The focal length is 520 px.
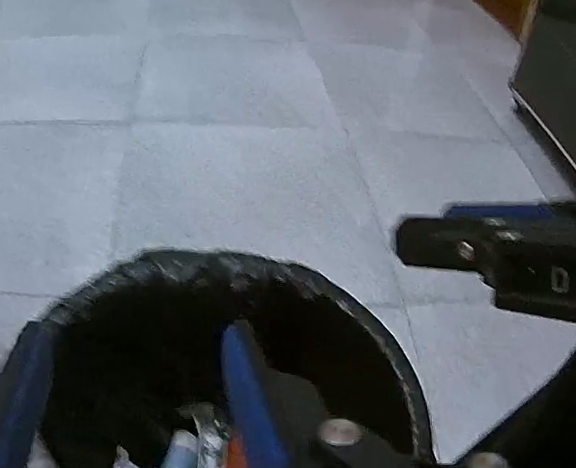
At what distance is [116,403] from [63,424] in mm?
74

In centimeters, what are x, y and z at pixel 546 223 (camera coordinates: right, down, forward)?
(6.6, -0.2, 11.7)

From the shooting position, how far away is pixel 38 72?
122.0 cm

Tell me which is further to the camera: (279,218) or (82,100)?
(82,100)

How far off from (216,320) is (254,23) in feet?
4.486

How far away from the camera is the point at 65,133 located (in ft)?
3.426

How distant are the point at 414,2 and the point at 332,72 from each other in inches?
36.22

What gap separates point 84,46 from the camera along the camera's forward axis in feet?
4.453

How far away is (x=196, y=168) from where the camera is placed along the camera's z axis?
1.027m

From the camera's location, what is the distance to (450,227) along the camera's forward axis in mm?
166

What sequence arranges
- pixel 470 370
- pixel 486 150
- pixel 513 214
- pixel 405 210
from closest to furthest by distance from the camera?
pixel 513 214, pixel 470 370, pixel 405 210, pixel 486 150

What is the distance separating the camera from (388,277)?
905 mm

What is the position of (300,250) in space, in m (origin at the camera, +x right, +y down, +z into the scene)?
(0.022, 0.029, 0.915)

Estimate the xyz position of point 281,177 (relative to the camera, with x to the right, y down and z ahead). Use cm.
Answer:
(-1.2, -11.5, 105.4)

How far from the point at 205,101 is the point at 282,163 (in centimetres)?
28.6

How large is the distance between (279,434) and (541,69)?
1474 millimetres

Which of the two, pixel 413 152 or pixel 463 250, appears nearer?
pixel 463 250

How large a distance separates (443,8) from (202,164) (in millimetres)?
1593

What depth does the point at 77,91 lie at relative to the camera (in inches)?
46.13

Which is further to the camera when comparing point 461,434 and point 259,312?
point 461,434

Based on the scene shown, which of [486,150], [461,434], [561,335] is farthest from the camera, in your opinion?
[486,150]

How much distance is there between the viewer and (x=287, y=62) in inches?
56.27

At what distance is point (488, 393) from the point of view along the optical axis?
0.768 meters
